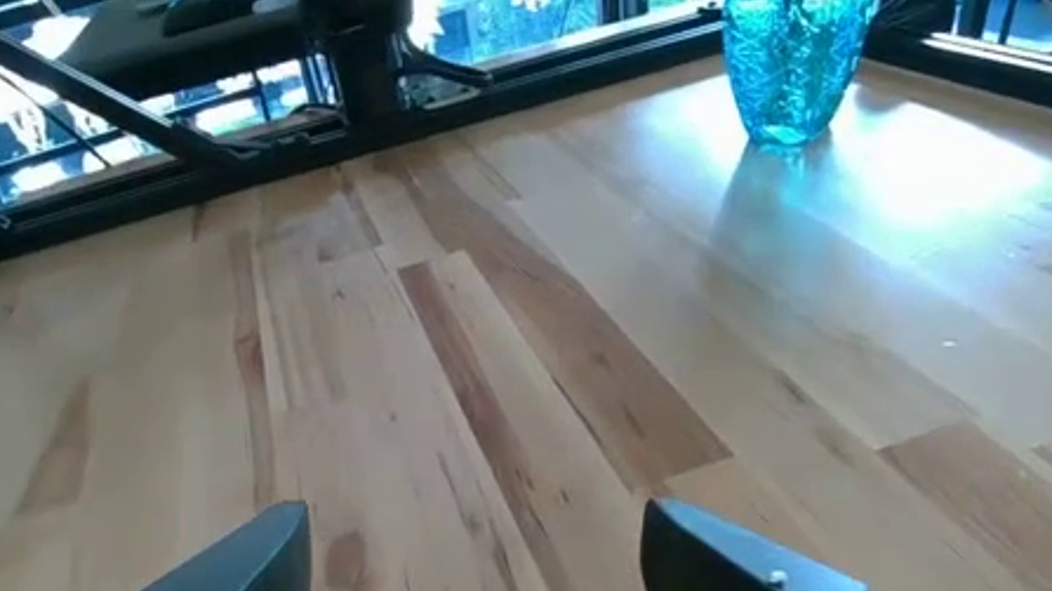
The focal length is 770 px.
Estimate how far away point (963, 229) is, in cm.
38.2
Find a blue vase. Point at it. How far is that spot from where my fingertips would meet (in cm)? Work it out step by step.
Where the fingertips would meet: at (492, 534), depth: about 10.9 cm
Blue vase: at (794, 20), depth: about 45.0 cm
Ahead = object depth - fingertip depth = 45.0 - 10.9 = 34.1 cm
Right of the fingertips: about 21.3 cm
Down from the fingertips: about -24.6 cm
Distance = sqrt(ahead^2 + right^2 + down^2) = sqrt(34.1^2 + 21.3^2 + (-24.6)^2) = 47.1 cm
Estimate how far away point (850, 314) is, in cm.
34.7
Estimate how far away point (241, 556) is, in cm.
8.5
